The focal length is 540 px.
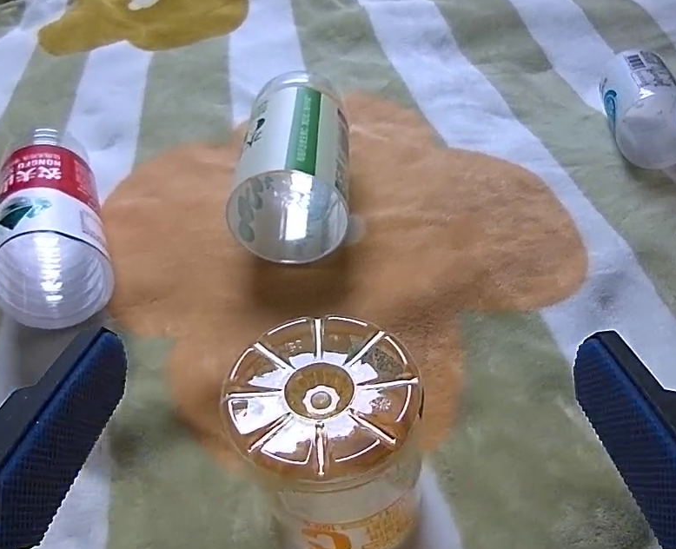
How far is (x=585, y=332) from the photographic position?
0.262 meters

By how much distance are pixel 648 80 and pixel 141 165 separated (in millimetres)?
374

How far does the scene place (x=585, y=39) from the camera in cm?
44.5

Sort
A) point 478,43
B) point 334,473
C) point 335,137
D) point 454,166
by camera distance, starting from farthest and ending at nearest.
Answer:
point 478,43, point 454,166, point 335,137, point 334,473

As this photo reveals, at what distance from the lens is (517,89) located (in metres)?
0.409

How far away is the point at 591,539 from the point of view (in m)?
0.189

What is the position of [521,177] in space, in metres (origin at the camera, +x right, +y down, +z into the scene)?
(0.122, -0.062, 0.335)

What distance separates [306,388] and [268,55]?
0.403 m

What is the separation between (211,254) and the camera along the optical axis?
31.4 centimetres

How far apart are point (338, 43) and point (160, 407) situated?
0.373 meters

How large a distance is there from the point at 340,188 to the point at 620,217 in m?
0.181

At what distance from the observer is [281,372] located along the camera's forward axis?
0.156 m

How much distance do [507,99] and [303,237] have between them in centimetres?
22.9

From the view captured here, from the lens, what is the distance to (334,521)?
157 mm

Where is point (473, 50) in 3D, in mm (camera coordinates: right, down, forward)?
(125, -202, 448)

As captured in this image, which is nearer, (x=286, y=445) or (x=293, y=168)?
(x=286, y=445)

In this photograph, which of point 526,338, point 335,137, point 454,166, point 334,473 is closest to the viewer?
point 334,473

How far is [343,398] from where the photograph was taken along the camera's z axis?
0.480 feet

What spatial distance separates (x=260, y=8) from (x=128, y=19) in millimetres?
158

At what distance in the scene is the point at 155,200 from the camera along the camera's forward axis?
0.350 meters

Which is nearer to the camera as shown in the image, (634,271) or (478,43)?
(634,271)

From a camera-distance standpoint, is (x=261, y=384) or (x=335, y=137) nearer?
(x=261, y=384)

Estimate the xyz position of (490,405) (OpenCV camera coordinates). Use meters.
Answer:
(0.071, 0.064, 0.242)
